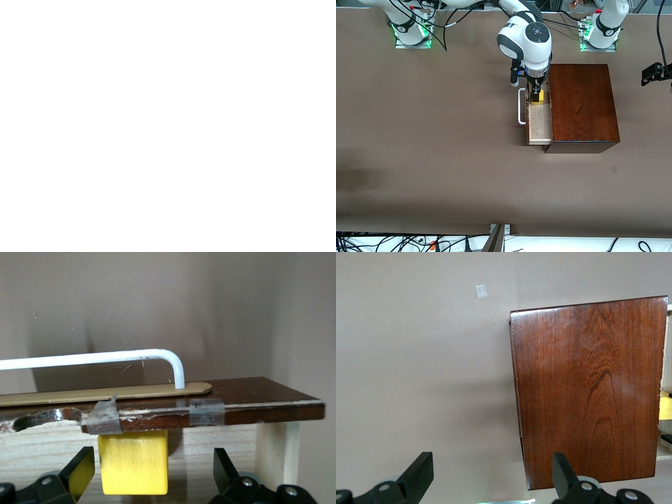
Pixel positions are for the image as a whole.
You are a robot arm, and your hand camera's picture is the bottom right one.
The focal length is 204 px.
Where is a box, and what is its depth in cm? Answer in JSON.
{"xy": [587, 388], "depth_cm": 35.7}
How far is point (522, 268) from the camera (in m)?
0.50
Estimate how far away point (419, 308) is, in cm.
51.8
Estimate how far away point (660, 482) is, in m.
0.65
